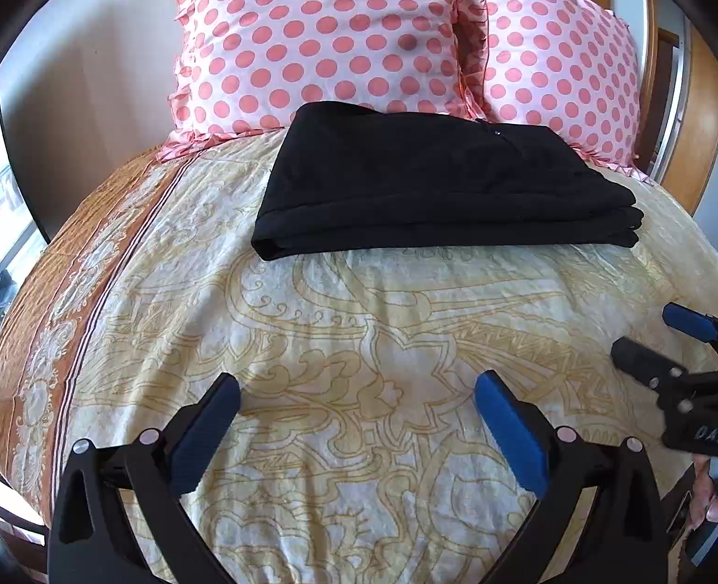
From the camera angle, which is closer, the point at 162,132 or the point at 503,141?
the point at 503,141

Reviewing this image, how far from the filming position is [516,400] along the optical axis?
0.274 feet

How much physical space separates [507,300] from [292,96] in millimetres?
358

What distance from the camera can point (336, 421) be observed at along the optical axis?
0.11 metres

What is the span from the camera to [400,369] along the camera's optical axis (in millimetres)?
122

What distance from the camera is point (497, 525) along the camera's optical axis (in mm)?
73

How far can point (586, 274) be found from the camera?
0.522ft

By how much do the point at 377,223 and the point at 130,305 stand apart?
169mm

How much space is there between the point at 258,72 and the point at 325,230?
1.016 ft

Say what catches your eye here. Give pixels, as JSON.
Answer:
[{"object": "black pants", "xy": [434, 188]}]

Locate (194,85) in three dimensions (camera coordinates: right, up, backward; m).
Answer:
(-0.242, 0.306, -0.288)

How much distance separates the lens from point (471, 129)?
0.801 feet

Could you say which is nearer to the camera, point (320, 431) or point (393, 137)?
point (320, 431)

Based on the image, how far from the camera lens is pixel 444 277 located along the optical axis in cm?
15.8

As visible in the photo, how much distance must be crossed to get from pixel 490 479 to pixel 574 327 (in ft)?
0.32

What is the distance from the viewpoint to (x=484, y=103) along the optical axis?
367 mm

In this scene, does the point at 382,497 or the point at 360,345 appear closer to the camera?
the point at 382,497

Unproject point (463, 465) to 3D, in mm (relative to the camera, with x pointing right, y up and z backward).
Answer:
(41, -68, -92)
